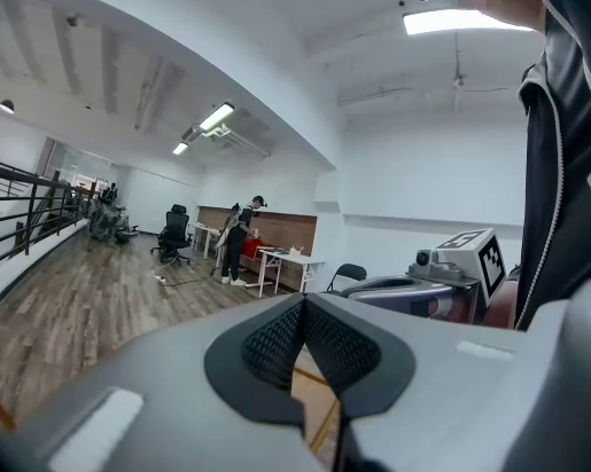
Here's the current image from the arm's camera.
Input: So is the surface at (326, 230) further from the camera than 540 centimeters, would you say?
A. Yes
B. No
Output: B
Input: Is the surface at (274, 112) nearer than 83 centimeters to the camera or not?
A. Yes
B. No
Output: B
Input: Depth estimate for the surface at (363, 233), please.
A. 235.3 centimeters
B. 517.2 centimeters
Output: A
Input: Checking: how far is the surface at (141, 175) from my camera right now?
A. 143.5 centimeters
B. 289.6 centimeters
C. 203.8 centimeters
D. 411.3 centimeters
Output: D
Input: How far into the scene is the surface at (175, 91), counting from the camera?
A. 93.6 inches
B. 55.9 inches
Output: A
